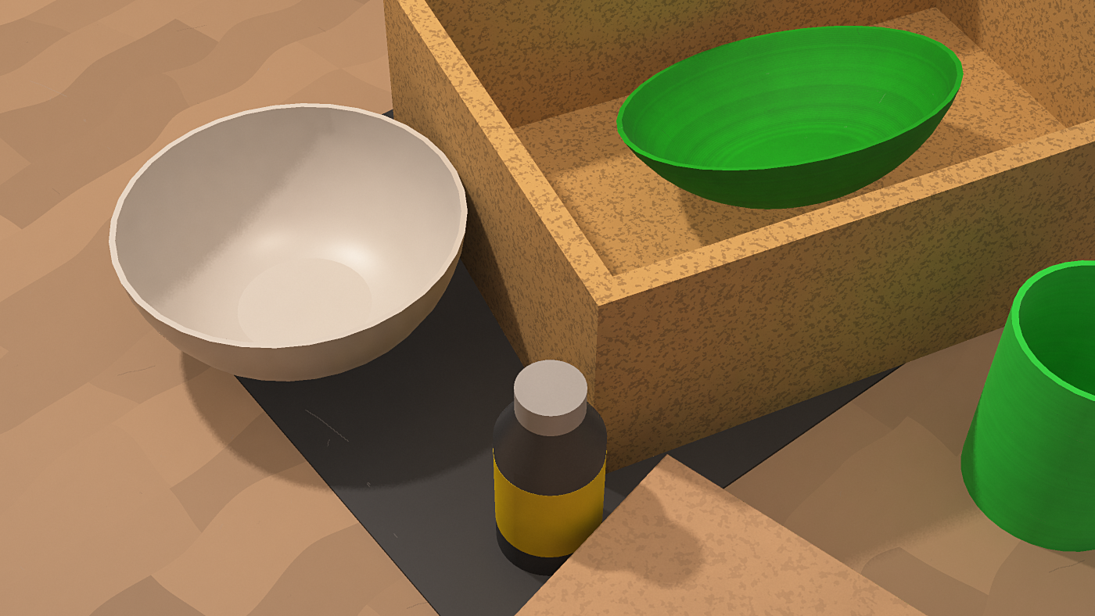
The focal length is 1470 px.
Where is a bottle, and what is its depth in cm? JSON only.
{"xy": [547, 467], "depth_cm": 60.4}
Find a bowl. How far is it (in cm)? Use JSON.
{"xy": [290, 239], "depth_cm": 79.3}
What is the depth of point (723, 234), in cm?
80.4
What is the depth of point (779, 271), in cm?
64.4
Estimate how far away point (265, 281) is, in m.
0.776
